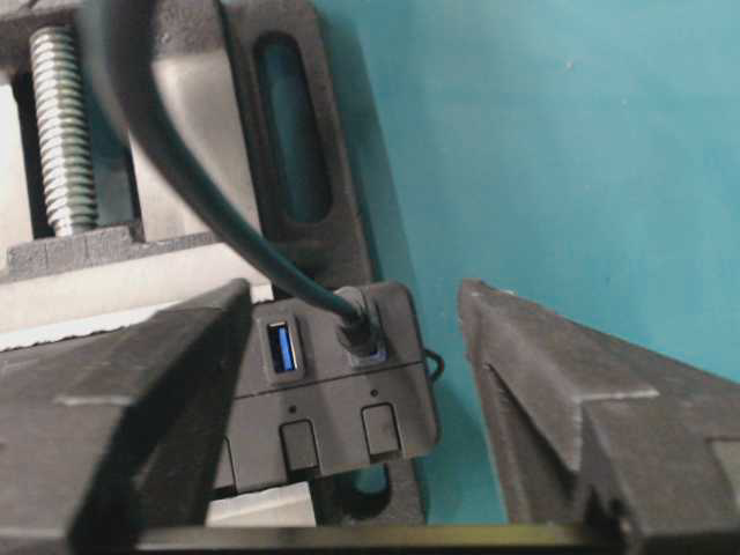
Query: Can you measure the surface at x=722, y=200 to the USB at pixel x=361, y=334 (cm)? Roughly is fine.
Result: Approximately 16 cm.
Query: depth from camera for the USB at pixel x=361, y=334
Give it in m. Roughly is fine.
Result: Approximately 0.17 m.
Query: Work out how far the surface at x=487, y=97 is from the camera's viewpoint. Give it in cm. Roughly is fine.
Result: Approximately 26 cm.
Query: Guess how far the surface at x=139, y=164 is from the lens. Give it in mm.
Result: Approximately 223 mm.
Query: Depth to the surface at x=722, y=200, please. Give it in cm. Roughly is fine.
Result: Approximately 26 cm.
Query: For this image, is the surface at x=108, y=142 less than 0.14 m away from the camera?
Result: No.
